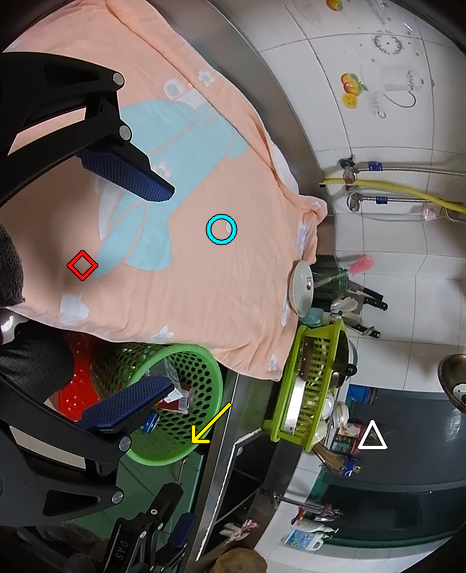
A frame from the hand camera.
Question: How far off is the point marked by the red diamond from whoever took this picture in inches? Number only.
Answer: 7.7

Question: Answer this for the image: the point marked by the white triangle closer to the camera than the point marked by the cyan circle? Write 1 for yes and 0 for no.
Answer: 0

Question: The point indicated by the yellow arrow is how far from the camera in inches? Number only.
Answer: 16.2

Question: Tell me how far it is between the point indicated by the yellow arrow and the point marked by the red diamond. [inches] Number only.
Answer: 17.1

